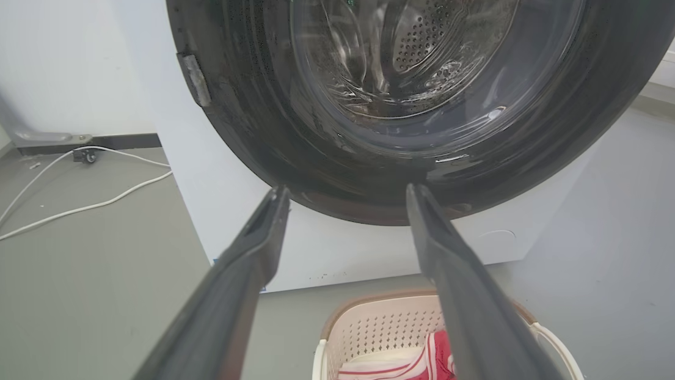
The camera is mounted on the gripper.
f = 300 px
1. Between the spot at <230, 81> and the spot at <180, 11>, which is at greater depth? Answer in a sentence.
Of the spot at <230, 81> and the spot at <180, 11>, the more remote from the camera is the spot at <230, 81>.
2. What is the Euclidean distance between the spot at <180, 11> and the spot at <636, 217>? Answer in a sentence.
Measured point to point, the spot at <180, 11> and the spot at <636, 217> are 112.8 cm apart.
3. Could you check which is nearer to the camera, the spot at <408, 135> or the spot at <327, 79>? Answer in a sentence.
Of the spot at <408, 135> and the spot at <327, 79>, the lower depth value goes to the spot at <327, 79>.
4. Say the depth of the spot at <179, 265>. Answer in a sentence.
Relative to the camera, the spot at <179, 265> sits at a depth of 69.8 cm.
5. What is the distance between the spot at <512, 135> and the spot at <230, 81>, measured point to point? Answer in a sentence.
In the real scene, the spot at <512, 135> and the spot at <230, 81> are separated by 35.2 cm, point to point.
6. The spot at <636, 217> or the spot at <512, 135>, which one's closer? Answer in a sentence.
Depth-wise, of the spot at <512, 135> and the spot at <636, 217>, the nearer is the spot at <512, 135>.
